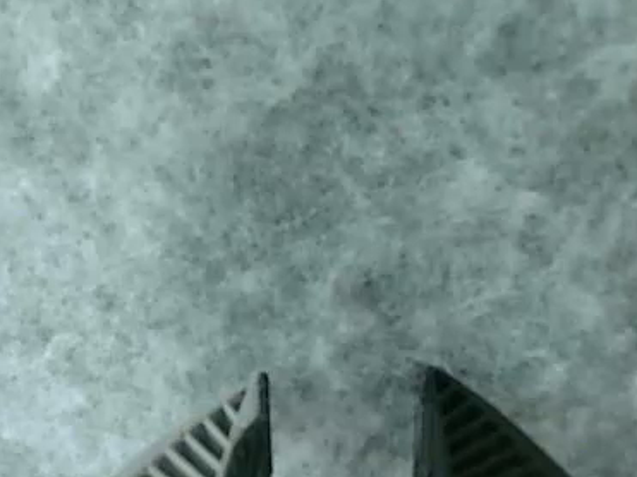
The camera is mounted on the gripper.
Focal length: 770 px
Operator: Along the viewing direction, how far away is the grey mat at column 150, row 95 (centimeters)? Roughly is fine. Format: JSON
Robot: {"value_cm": 11}
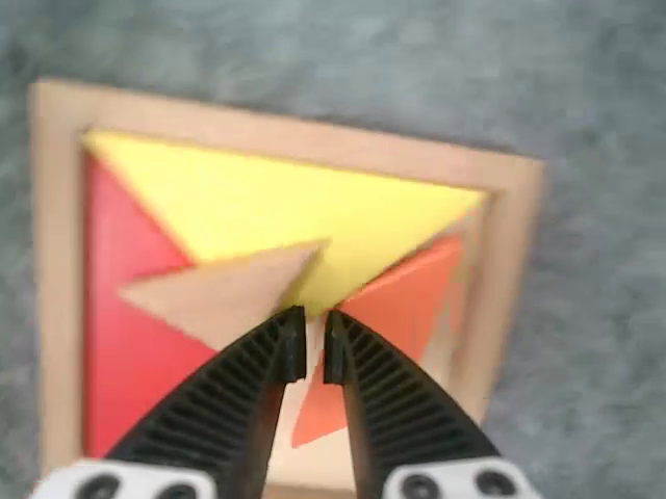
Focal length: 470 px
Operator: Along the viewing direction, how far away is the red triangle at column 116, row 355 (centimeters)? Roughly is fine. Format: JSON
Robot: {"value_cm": 12}
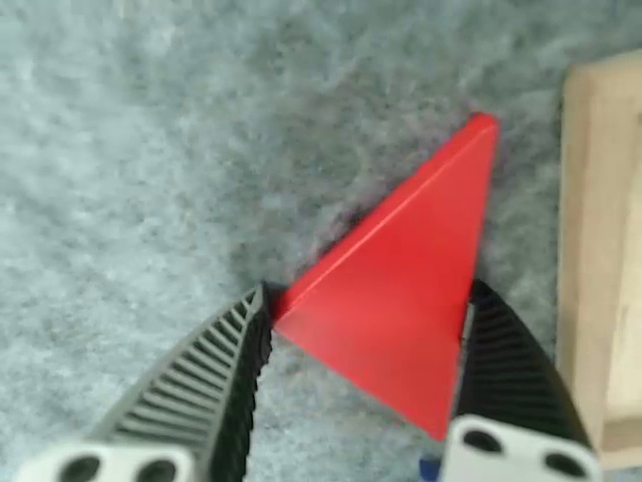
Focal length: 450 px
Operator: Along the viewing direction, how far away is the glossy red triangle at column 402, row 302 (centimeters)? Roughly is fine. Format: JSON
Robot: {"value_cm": 11}
